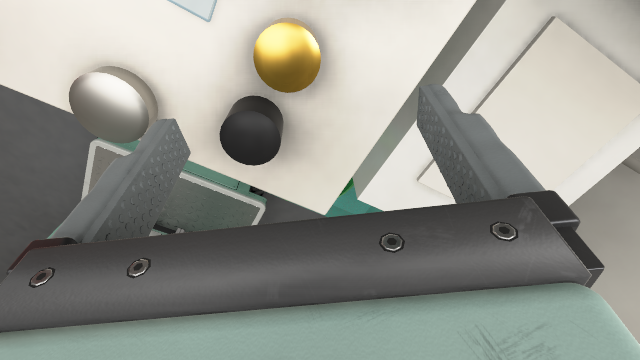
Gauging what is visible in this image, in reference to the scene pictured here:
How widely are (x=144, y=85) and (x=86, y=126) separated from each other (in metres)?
0.043

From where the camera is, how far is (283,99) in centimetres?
20.3

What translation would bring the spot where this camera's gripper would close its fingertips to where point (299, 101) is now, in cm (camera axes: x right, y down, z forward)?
(-0.3, -2.3, 5.4)

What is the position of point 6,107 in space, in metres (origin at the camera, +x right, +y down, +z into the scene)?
(-1.050, -0.243, 1.067)

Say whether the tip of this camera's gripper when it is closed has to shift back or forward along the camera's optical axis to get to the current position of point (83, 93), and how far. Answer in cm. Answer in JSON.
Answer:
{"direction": "forward", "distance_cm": 3.1}

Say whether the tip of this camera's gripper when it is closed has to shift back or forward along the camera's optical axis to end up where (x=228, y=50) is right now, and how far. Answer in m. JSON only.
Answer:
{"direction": "forward", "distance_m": 0.036}

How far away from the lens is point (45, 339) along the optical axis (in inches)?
2.11

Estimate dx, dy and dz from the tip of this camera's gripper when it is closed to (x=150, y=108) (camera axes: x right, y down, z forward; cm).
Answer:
(-9.2, -1.6, 4.3)

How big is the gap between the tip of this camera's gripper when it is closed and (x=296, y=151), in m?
0.074

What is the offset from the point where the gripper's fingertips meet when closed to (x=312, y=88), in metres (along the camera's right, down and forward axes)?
(0.006, -0.030, 0.050)

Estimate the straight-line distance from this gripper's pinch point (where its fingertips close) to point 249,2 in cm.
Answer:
7.7

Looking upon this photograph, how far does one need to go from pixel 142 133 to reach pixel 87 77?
0.040 meters

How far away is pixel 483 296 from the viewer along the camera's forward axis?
50 millimetres

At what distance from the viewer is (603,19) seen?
0.497 m

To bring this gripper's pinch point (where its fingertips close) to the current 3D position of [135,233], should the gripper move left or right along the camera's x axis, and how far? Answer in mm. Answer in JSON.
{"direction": "left", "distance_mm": 53}

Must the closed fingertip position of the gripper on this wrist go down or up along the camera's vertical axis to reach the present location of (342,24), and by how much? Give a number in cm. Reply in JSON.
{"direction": "up", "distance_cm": 6.0}

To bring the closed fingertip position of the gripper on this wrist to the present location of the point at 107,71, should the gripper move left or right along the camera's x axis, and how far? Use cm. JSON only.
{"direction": "left", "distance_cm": 10.9}

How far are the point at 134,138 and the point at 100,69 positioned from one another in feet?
0.137

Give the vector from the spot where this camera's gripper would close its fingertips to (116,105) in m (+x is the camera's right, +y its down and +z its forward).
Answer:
(-0.108, -0.016, 0.035)

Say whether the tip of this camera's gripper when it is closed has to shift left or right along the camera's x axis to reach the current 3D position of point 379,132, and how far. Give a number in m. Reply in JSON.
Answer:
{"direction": "right", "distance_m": 0.051}
